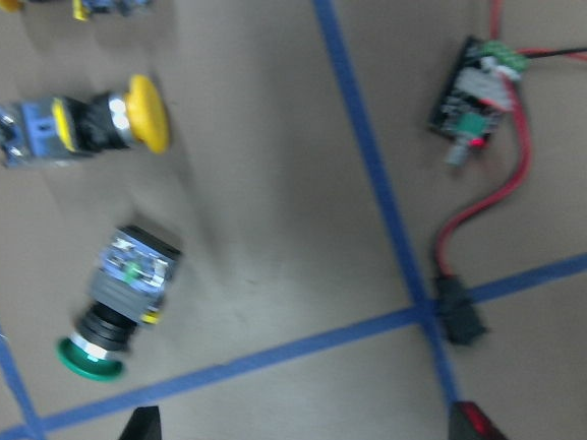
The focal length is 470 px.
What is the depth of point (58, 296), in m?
0.283
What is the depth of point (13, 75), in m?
0.268
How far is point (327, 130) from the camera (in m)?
0.267
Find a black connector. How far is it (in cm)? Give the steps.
Location: (457, 312)
Edges: (438, 277), (471, 343)
Size in the image = √((471 − 438)² + (343 − 277)²) = 74 px
Physical size ≈ 4.3 cm
Distance = focal length × physical size ÷ size in the image = 470 × 4.3 ÷ 74 = 27.3 cm
